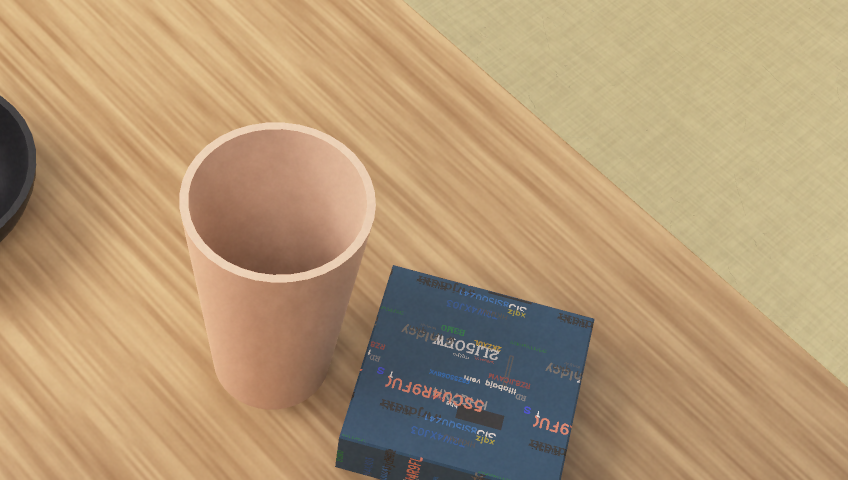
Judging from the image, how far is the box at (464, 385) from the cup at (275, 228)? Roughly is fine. As the crow flies, the box at (464, 385) to the cup at (275, 228) is 4 inches.
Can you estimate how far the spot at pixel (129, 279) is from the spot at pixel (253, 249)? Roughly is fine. The straight-line distance between the spot at pixel (253, 249) and the spot at pixel (129, 279) is 3 inches.
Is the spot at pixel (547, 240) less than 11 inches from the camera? no
